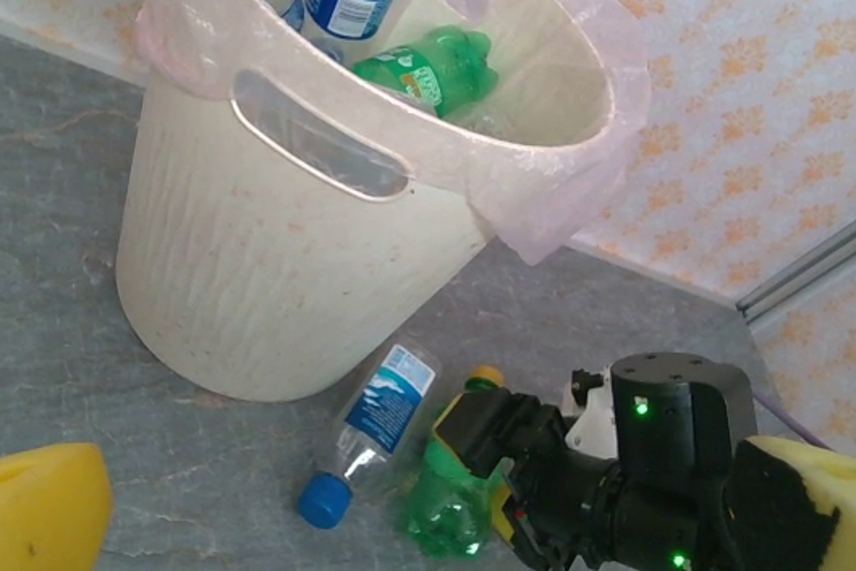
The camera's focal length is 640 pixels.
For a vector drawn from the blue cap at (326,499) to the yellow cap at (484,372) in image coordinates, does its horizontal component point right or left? right
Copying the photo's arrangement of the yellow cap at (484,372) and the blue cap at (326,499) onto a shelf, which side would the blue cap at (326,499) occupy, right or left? left
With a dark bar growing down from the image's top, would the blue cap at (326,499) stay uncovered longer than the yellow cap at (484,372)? yes
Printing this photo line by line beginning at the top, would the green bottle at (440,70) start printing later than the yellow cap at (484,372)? no
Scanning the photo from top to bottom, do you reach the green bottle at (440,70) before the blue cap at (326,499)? yes
